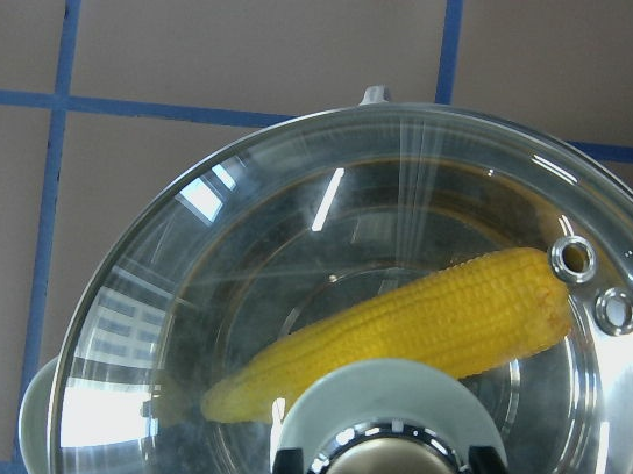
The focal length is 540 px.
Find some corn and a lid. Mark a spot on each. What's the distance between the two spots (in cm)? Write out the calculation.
Corn: at (496, 308), depth ≈ 23.7 cm
Lid: at (168, 316), depth ≈ 21.9 cm
Difference in the image plane ≈ 13.8 cm
Depth difference = 23.7 - 21.9 = 1.8 cm
Straight-line distance = sqrt(difference in the image plane^2 + depth difference^2) = sqrt(13.8^2 + 1.8^2) = 13.9 cm
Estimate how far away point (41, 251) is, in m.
0.34
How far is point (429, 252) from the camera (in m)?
0.27
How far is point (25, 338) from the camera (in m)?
0.34
